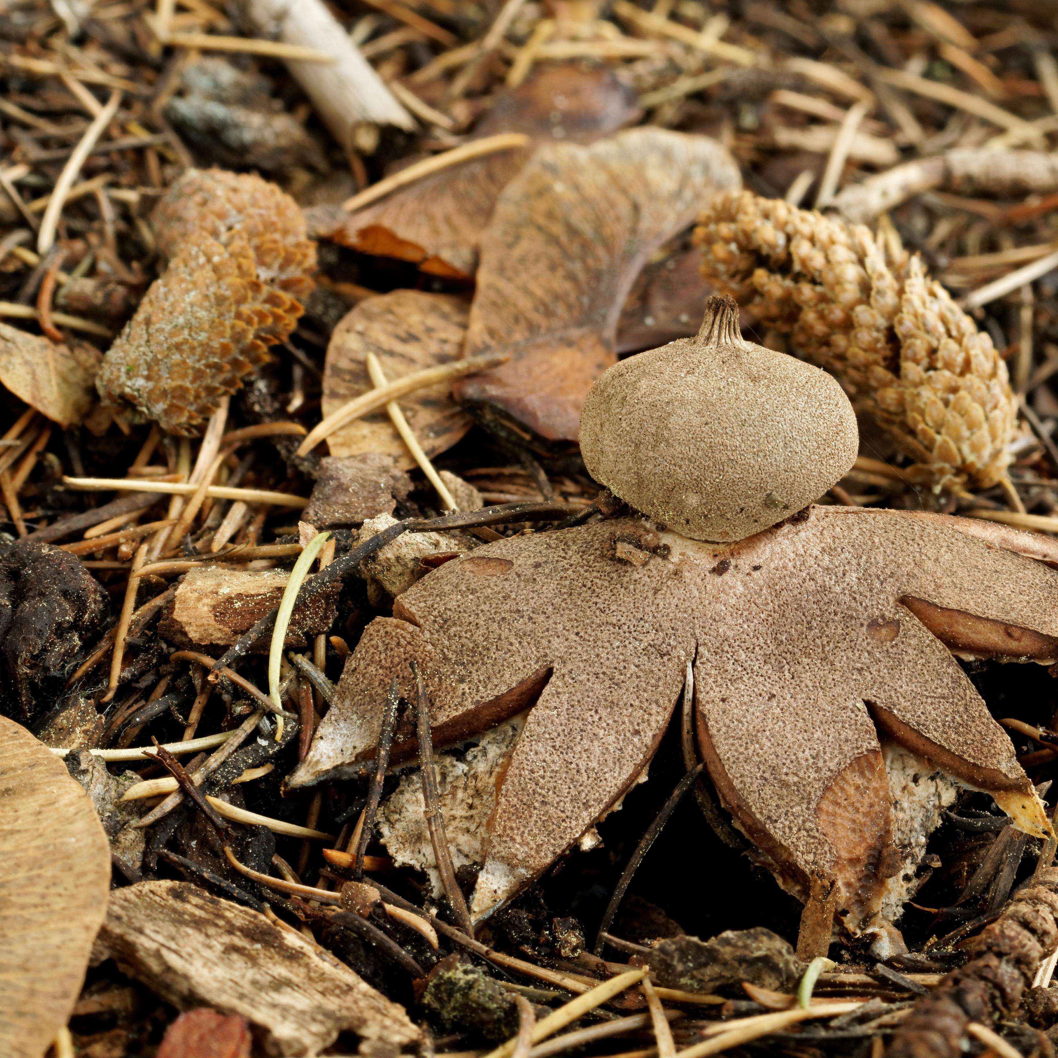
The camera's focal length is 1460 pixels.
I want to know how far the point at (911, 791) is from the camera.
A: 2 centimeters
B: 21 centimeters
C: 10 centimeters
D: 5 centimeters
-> C
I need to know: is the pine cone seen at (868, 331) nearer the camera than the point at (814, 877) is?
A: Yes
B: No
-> B
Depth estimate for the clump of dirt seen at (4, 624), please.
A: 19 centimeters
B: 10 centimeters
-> B
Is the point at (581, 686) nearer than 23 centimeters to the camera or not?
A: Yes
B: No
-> A
